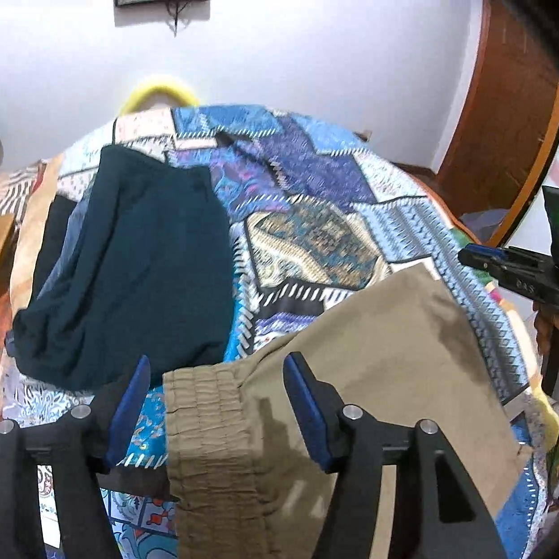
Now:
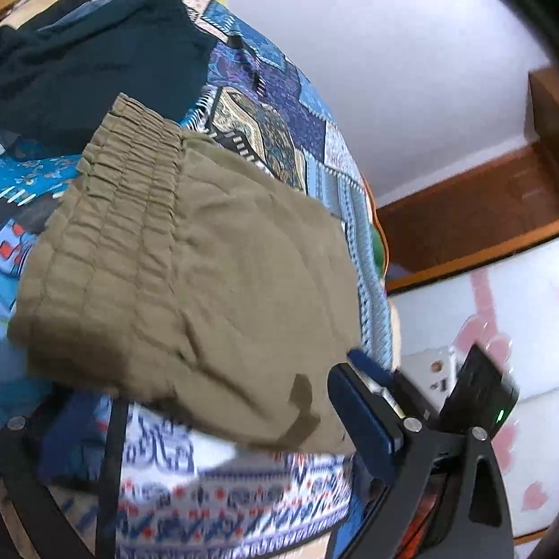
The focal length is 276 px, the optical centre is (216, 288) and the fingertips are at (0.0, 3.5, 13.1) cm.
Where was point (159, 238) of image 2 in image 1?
[255, 524]
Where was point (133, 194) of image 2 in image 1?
[222, 492]
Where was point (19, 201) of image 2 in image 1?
[144, 464]
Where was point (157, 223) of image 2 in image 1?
[249, 510]
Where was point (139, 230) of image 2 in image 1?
[238, 524]
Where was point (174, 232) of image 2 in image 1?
[264, 511]
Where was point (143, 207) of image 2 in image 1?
[233, 501]
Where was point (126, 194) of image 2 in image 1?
[217, 494]
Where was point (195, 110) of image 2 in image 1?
[239, 282]
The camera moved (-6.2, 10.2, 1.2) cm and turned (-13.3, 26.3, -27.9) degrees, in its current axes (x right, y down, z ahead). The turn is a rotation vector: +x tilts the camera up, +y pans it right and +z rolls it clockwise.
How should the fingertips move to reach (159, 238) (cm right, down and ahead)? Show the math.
In image 1: (255, 524)
Lens distortion: too large to triangulate
Depth ~ 12.0 cm
Right of the camera = (x - centre x) * depth / focal length = (159 - 216) * 12.0 / 276 = -2.5 cm
Down from the camera = (y - centre y) * depth / focal length = (238 - 288) * 12.0 / 276 = -2.2 cm
Offset = (right, down, depth) - fingertips = (-2.5, -2.2, 12.0) - (0.0, 3.5, 13.1) = (-2.5, -5.7, -1.1) cm
Between the fingers? no
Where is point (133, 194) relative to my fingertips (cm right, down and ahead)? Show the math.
In image 1: (222, 492)
Lens distortion: too large to triangulate
Depth ~ 12.1 cm
Right of the camera ~ -3.9 cm
Down from the camera ~ -4.4 cm
Offset = (right, down, depth) - fingertips = (-3.9, -4.4, 12.1) - (0.0, 3.5, 13.1) = (-3.9, -7.9, -1.0) cm
Between the fingers? no
